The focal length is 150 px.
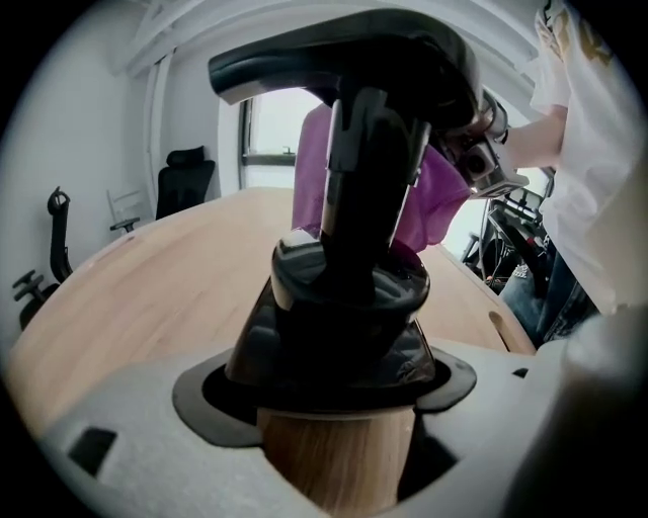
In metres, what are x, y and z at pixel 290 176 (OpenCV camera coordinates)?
(-0.345, -0.732, 1.236)

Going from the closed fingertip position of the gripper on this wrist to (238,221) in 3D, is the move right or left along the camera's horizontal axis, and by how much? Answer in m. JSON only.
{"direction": "left", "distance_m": 0.197}

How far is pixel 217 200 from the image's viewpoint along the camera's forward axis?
1.396 ft

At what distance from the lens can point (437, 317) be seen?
14.3 cm

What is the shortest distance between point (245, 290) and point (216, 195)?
4.461 ft

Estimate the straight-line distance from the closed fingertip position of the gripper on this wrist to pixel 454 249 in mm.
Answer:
1630

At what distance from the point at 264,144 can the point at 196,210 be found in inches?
47.32

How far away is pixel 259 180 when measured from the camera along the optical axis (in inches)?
49.99

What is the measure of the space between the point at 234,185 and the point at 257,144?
0.43 m

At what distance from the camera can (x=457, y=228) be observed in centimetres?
111.4

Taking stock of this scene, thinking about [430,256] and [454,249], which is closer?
[430,256]

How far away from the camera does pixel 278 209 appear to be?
371 mm

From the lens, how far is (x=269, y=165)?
3.873 ft

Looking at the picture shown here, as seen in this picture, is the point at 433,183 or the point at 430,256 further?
the point at 430,256

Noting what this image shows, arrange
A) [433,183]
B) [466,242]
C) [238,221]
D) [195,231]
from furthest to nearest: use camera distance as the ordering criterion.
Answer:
1. [466,242]
2. [238,221]
3. [195,231]
4. [433,183]

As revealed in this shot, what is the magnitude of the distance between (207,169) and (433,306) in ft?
4.79

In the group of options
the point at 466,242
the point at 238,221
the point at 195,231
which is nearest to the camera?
the point at 195,231

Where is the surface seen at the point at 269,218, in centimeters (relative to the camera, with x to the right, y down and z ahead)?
(-12.8, -8.9, 31.3)

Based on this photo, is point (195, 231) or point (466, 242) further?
point (466, 242)

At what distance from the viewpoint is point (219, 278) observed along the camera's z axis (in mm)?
146

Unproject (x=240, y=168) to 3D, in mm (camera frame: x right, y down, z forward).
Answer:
(-804, -825, 1156)

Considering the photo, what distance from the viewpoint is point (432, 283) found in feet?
0.64

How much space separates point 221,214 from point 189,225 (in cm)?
7.7

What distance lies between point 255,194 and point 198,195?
0.79 metres

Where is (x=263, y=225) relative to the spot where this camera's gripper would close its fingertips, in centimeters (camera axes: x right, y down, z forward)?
(-13.4, -11.9, 16.8)

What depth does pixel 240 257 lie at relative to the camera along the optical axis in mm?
183
